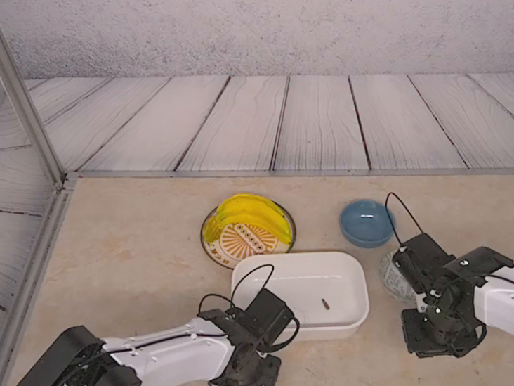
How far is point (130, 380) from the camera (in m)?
0.480
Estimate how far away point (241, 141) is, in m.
1.206
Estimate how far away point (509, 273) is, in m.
0.602
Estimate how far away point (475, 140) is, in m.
1.208
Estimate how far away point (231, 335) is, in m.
0.657
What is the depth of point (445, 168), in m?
1.264
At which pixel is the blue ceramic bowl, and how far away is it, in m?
(366, 224), 1.120 m
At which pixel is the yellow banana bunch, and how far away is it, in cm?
(258, 209), 108.5 cm
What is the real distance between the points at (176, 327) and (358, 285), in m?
0.454
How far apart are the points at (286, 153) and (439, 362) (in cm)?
56.3
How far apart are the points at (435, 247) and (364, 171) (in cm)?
57.1
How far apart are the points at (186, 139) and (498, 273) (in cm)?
79.0
